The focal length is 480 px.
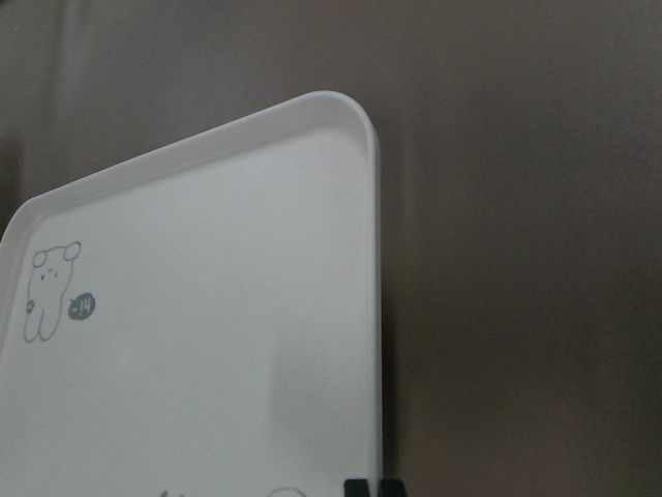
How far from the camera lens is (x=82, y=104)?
0.509 m

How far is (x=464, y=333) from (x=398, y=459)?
7.3 centimetres

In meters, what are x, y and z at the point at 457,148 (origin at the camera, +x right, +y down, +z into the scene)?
(0.071, -0.055, 0.269)

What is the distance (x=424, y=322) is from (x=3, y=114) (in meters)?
0.625

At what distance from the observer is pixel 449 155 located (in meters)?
0.271

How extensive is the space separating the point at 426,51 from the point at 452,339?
0.176 metres

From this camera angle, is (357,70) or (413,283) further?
(357,70)

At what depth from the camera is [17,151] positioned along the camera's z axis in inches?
22.21

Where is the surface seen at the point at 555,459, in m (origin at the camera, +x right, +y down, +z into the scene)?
(0.099, 0.094, 0.211)

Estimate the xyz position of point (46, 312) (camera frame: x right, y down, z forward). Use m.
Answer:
(-0.207, 0.047, 0.346)

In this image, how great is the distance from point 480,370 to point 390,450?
6.4 cm

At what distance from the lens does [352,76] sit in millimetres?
323

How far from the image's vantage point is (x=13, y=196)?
0.542 m

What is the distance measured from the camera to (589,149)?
0.769 ft

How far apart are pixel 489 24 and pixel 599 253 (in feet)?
0.485

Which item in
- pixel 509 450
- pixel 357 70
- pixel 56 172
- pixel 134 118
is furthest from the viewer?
pixel 56 172

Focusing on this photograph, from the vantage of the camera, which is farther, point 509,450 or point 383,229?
point 383,229

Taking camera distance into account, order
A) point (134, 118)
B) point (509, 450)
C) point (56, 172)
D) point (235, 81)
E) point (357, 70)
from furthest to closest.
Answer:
point (56, 172) → point (134, 118) → point (235, 81) → point (357, 70) → point (509, 450)

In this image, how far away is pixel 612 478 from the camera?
0.652 feet

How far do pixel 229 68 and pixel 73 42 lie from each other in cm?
28.2

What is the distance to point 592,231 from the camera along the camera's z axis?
0.225m

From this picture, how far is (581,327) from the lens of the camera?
0.218 m

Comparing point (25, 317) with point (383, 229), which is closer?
point (383, 229)
